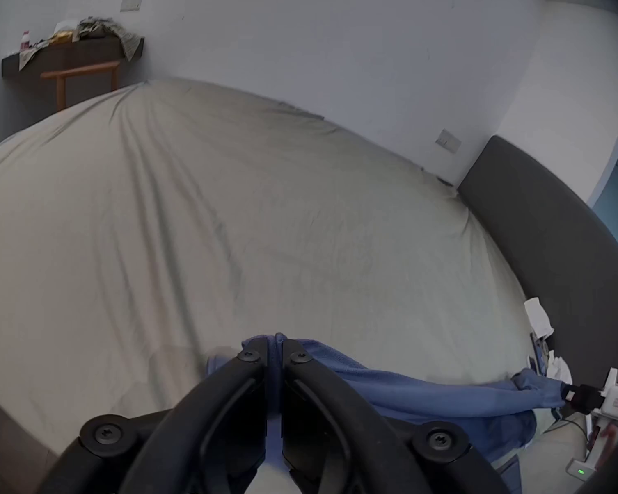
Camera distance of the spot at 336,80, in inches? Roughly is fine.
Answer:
41 inches
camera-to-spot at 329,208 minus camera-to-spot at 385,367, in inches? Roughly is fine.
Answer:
9 inches
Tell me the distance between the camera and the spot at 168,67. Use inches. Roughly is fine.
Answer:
37 inches
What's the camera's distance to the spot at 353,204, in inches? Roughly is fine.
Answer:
23 inches
